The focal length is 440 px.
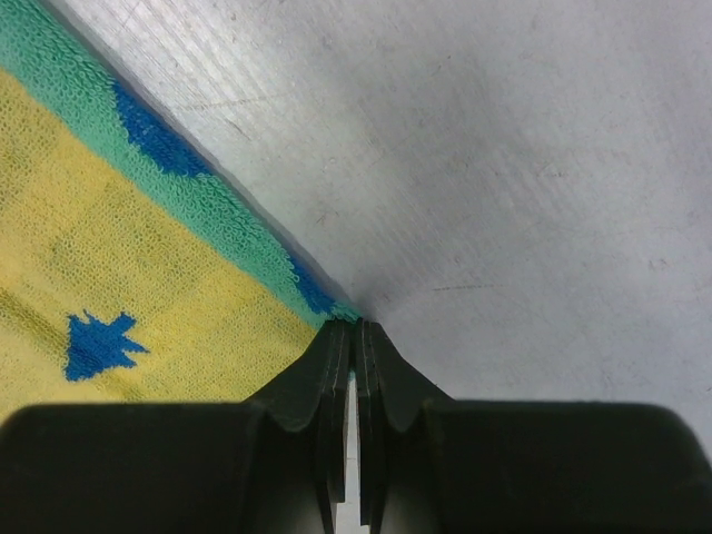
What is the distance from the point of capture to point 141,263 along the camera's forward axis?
0.133 m

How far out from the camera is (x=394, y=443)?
43 millimetres

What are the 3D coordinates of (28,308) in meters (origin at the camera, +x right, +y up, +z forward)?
(-0.107, -0.014, 0.143)

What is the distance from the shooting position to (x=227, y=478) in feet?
0.096

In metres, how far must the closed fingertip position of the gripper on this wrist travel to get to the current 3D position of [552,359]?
0.076

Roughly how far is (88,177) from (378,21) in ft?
0.284

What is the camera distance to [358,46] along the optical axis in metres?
0.101

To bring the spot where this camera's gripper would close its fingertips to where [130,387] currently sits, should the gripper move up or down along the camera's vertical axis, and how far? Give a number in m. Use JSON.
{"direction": "down", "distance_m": 0.027}

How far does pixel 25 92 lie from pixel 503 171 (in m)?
0.123

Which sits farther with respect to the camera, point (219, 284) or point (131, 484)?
point (219, 284)

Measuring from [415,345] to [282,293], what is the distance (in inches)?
2.00

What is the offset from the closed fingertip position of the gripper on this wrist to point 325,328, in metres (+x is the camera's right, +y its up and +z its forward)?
(-0.005, 0.001, -0.024)

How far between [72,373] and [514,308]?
0.159 meters

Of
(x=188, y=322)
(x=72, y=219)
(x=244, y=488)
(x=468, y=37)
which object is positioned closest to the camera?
(x=244, y=488)

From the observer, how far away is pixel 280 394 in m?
0.080

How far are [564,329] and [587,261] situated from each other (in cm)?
2.8

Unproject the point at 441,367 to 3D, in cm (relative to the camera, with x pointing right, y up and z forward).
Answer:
(3.2, -3.7, 16.0)

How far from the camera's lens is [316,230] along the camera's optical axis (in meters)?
0.130

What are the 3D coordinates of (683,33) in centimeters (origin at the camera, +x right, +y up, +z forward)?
(7.3, 5.2, 9.7)

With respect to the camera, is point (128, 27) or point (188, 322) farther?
point (188, 322)

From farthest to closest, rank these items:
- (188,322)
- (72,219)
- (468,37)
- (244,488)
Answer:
(188,322) > (72,219) > (468,37) > (244,488)

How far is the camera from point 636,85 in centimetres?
10.3

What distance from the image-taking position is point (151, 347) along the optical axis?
15.2cm

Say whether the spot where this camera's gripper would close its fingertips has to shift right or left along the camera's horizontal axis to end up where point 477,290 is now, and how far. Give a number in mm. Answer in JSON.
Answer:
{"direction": "right", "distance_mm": 42}

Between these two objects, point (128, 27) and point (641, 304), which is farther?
point (641, 304)

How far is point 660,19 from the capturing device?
9.5 cm

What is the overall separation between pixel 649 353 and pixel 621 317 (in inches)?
0.87
